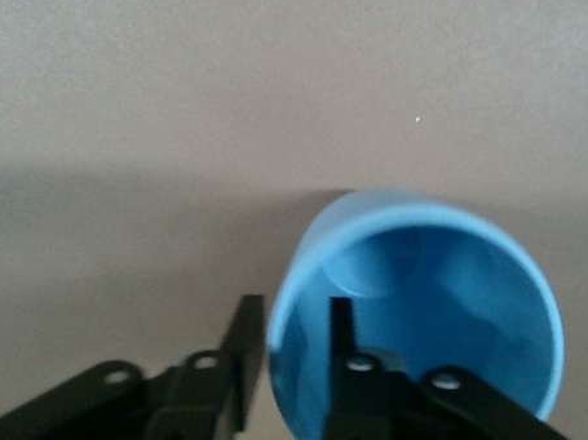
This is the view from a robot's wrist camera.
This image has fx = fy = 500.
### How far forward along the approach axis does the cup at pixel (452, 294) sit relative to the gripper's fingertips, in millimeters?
~38 mm

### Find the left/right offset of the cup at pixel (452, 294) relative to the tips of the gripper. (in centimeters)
6.1 cm to the right

